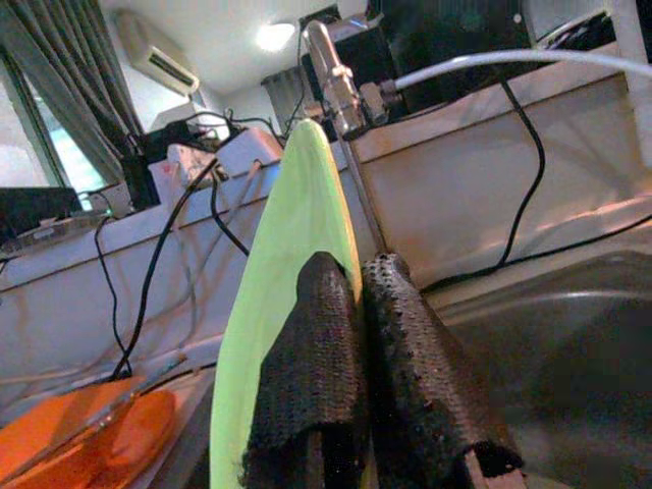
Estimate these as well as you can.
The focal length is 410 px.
- camera-to-pixel <578, 290> distance: 433 millimetres.
- pixel <351, 153> depth value: 493 millimetres.
- pixel <620, 239> distance from lens: 504 millimetres.
- pixel <171, 301> compared to pixel <515, 290>, nearer: Pixel <515, 290>.
- lens-to-pixel <512, 97> distance: 473 millimetres.
- camera range to pixel <390, 105>: 309 millimetres.
